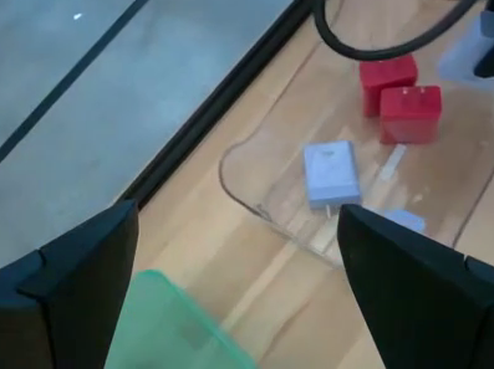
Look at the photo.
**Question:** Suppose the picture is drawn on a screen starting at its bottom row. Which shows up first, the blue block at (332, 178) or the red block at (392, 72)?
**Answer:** the blue block

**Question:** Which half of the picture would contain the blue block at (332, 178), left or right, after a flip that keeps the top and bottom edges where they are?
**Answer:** left

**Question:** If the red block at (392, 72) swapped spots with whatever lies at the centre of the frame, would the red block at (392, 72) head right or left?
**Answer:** left

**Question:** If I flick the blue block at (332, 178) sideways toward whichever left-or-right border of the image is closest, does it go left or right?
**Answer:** right

